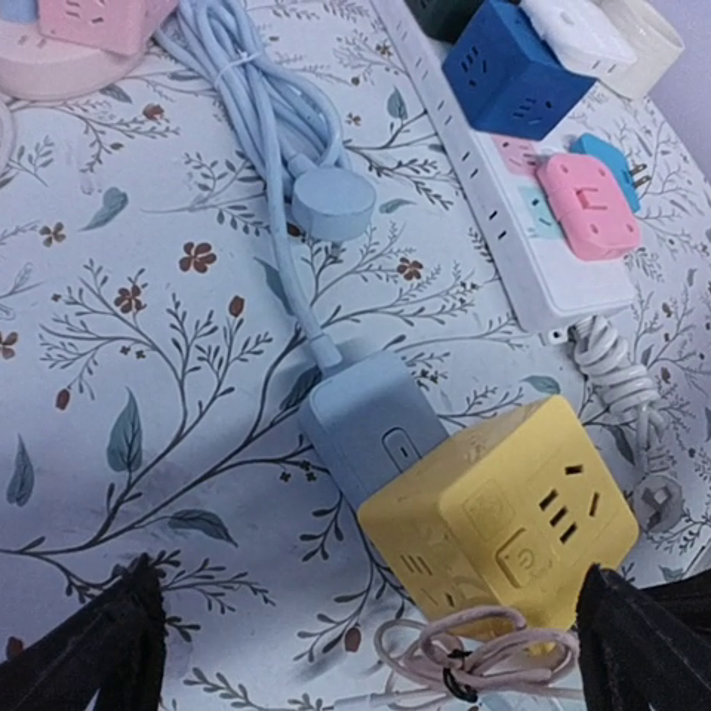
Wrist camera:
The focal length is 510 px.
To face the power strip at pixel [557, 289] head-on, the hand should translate 9.5 cm to the right and 0.9 cm up.
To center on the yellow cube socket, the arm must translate right.
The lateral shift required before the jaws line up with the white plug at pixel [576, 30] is 11.0 cm to the right.
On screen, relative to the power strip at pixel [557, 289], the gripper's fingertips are lower.
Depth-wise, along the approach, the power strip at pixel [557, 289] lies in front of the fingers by 17.2 cm.
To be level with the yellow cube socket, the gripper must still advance 3.2 cm.
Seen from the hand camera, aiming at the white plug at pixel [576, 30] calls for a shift up.
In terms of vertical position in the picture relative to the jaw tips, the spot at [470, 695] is further down.
